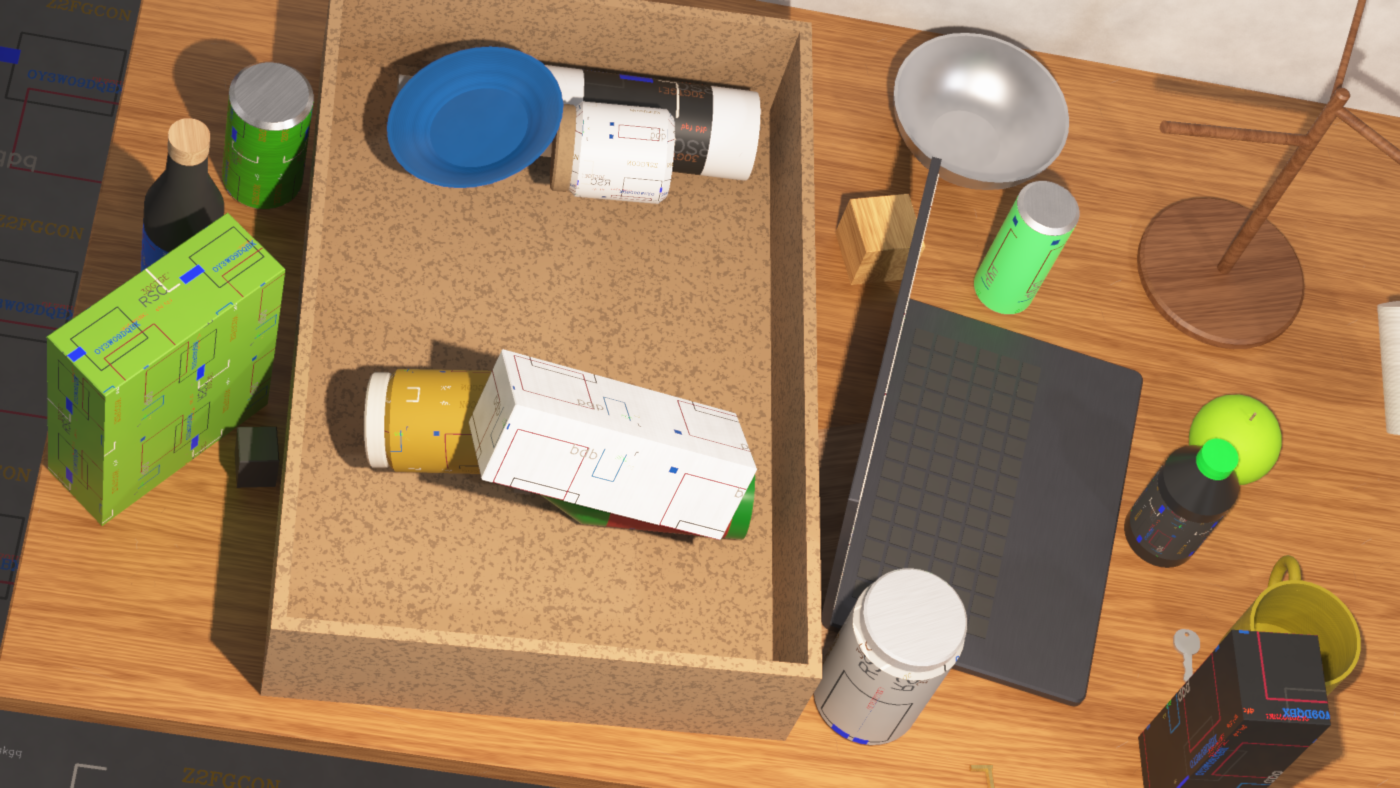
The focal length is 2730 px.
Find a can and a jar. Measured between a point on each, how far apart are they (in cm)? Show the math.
Can: at (1026, 247), depth ≈ 224.2 cm
Jar: at (613, 152), depth ≈ 219.2 cm
Offset across the image ≈ 34.6 cm
Depth offset = 224.2 − 219.2 = 5.0 cm
Straight-line distance = √(offset across the image² + depth offset²) = √(34.6² + 5.0²) = 35.0 cm
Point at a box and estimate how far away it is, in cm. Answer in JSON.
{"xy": [1239, 715], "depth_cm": 195.6}
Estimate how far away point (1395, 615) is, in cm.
226.1
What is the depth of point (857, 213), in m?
2.288
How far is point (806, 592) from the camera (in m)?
2.028
